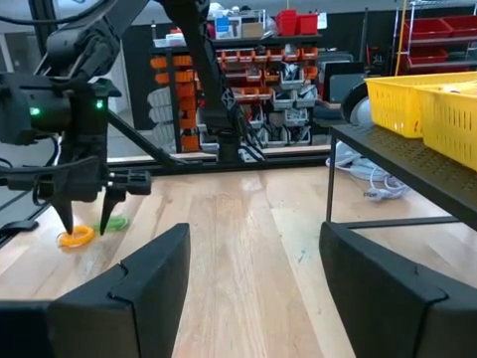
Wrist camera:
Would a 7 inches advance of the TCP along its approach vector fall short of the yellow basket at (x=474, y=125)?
No.

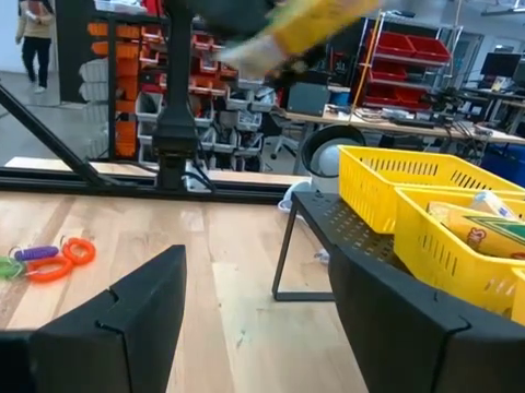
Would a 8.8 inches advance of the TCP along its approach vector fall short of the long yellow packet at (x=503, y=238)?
No.

